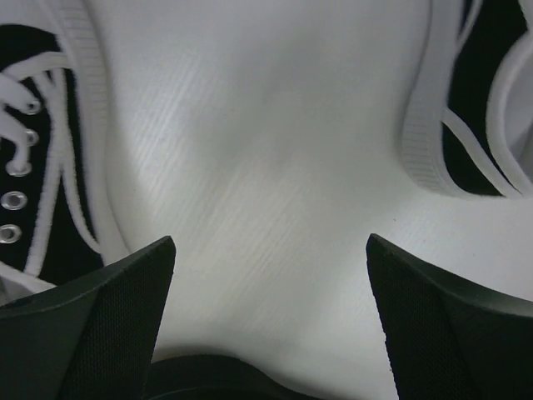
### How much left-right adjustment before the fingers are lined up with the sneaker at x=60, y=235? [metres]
Left: 0.109 metres

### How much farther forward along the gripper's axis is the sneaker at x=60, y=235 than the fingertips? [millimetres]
14 millimetres

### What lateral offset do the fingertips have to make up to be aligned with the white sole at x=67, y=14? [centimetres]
Left: 10.3 centimetres

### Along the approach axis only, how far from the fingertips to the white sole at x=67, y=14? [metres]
0.099 metres

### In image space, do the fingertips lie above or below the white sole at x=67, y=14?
Below

